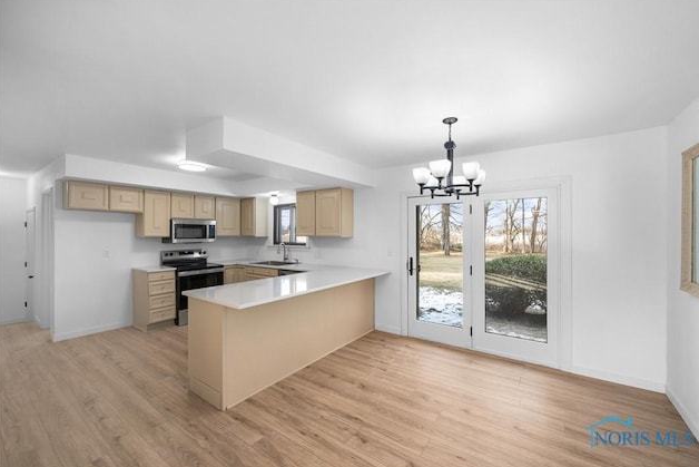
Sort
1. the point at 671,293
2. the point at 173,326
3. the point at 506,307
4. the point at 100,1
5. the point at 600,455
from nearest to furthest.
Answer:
the point at 100,1, the point at 600,455, the point at 671,293, the point at 506,307, the point at 173,326

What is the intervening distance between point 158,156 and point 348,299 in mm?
3035

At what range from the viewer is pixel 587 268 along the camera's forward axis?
3.01 meters

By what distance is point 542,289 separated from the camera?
3.30 meters

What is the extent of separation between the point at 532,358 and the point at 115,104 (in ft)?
15.2

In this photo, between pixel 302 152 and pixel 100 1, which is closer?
pixel 100 1

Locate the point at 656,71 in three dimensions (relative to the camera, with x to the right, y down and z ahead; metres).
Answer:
(1.87, -0.98, 1.78)

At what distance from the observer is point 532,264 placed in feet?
11.0

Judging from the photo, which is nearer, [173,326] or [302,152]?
[302,152]

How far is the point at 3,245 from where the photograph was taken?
15.7ft

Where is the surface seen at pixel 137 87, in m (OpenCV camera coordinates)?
(-1.42, -0.98, 2.00)

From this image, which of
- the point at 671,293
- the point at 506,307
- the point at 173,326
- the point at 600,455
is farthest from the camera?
the point at 173,326

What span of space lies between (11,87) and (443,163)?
302cm

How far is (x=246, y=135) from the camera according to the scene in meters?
2.62

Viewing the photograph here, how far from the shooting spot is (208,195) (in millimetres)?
5465

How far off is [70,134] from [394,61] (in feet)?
10.7

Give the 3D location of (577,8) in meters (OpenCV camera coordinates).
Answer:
(1.00, -0.99, 1.29)

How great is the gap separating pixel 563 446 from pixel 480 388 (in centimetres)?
80

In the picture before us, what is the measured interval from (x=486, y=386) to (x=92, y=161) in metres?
5.27

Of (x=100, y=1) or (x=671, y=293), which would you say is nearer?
(x=100, y=1)

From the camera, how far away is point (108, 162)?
3.96 metres

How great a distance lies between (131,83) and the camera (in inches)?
76.4

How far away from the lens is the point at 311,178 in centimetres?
377
